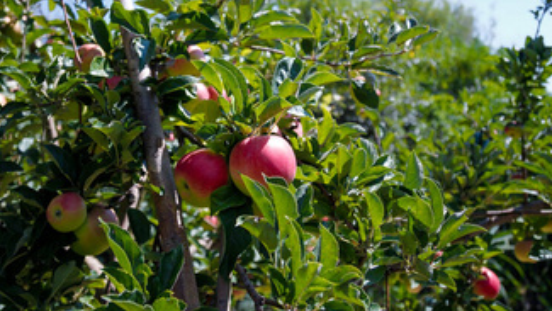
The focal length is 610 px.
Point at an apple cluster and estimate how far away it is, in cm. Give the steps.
Position in the image: (80, 221)
Edge pixels: (53, 199), (107, 243)
Apparent span = √((107 - 53)² + (243 - 199)²) = 70 px
True span ≈ 8.9 cm
Depth = focal length × true span / apparent span = 610 × 8.9 / 70 = 77.6 cm
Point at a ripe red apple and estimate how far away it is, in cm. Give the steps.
Position in the image: (262, 160)
Edge pixels: (230, 165), (294, 153)
Apparent span = √((294 - 230)² + (165 - 153)²) = 65 px
True span ≈ 7.1 cm
Depth = focal length × true span / apparent span = 610 × 7.1 / 65 = 66.6 cm
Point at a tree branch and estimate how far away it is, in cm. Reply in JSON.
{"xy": [145, 107], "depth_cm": 79.6}
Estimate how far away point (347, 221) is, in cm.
78.1
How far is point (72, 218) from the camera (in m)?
0.768
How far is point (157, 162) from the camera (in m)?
0.770
